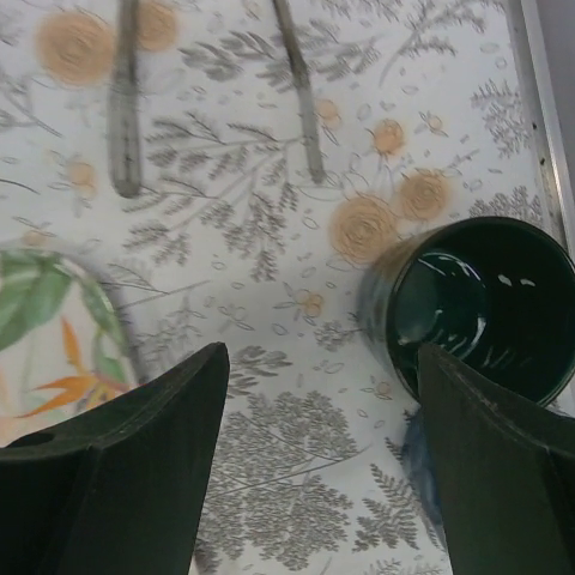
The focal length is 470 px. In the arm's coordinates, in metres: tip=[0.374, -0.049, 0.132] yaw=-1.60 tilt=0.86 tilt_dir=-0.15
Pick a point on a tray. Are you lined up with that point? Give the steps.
Tray: at (34, 344)
Spot straight below the gripper: (296, 321)
Gap right in the picture ~ -0.140 m
Gap up in the picture ~ -0.010 m
Picture right, in the arm's axes = (cos(yaw), sin(yaw)) = (cos(-1.60), sin(-1.60)) = (-0.029, -1.000)
Picture up, in the arm's axes = (-sin(yaw), cos(yaw)) = (1.000, -0.029)
Move = gap right * picture right + gap up * picture up = -0.140 * (-0.029, -1.000) + (-0.010) * (1.000, -0.029) = (-0.006, 0.140) m
New position = tip + move = (0.374, -0.049) + (-0.006, 0.140) = (0.368, 0.091) m
Distance to move = sqrt((-0.006)**2 + 0.140**2) = 0.140 m
Lined up (within 0.02 m)? 0.140 >= 0.02, so no
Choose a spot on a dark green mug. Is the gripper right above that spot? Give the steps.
Dark green mug: at (484, 288)
Spot straight below the gripper: (296, 321)
Gap right in the picture ~ 0.106 m
Gap up in the picture ~ 0.018 m
Picture right, in the arm's axes = (cos(yaw), sin(yaw)) = (cos(-1.60), sin(-1.60)) = (-0.029, -1.000)
Picture up, in the arm's axes = (-sin(yaw), cos(yaw)) = (1.000, -0.029)
Move = gap right * picture right + gap up * picture up = 0.106 * (-0.029, -1.000) + 0.018 * (1.000, -0.029) = (0.015, -0.107) m
New position = tip + move = (0.374, -0.049) + (0.015, -0.107) = (0.389, -0.156) m
Distance to move = sqrt(0.015**2 + (-0.107)**2) = 0.108 m
Lined up (within 0.02 m)? 0.108 >= 0.02, so no
